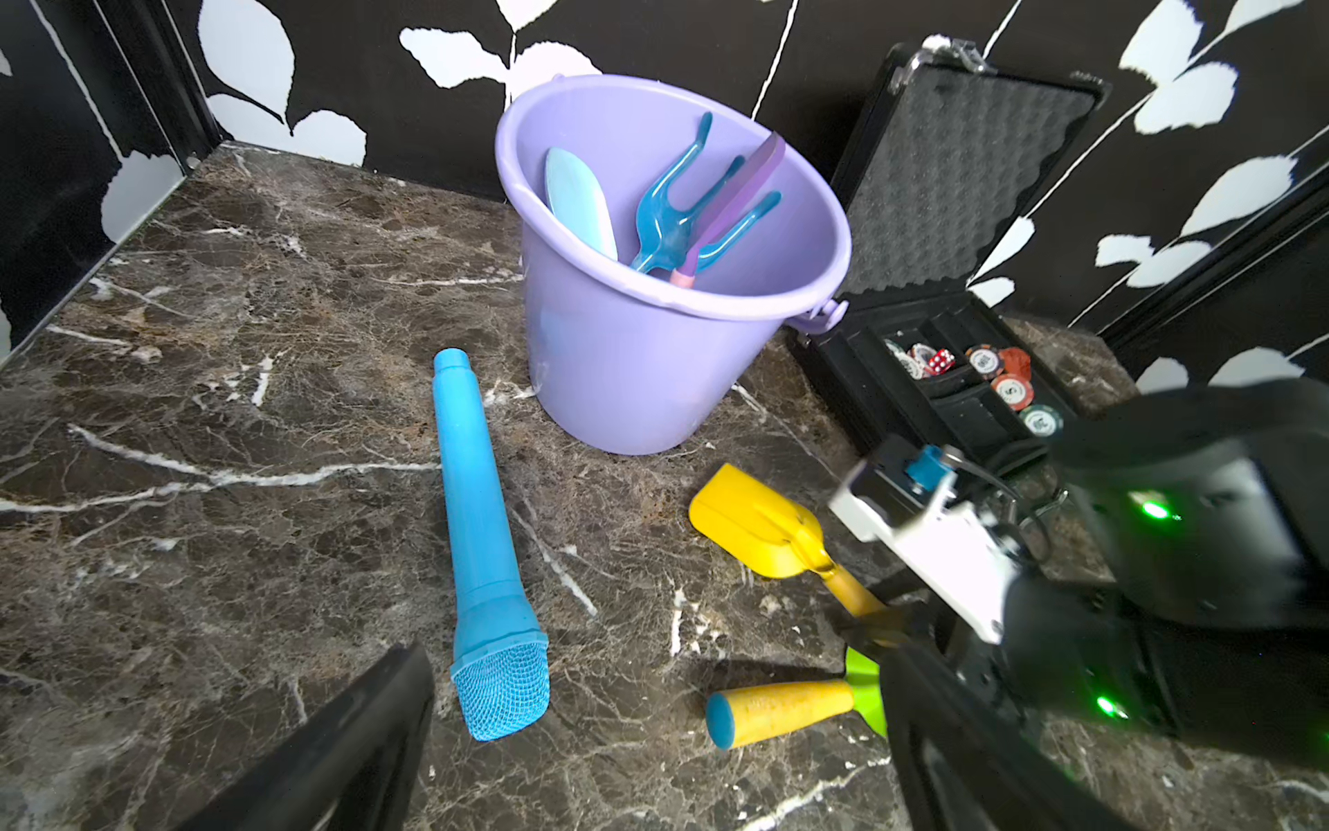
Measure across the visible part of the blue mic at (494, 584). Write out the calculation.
Physical size ≈ 18.3 cm
Endpoints: (483, 406), (505, 736)
Size in the image = √((505 − 483)² + (736 − 406)²) = 331 px
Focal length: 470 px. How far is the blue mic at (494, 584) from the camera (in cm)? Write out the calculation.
Distance = focal length × physical size ÷ size in the image = 470 × 18.3 ÷ 331 = 26.0 cm
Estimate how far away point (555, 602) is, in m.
0.290
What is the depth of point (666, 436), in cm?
34.1
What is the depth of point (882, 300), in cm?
51.1
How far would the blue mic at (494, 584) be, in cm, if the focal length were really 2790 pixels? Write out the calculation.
Distance = focal length × physical size ÷ size in the image = 2790 × 18.3 ÷ 331 = 154.3 cm
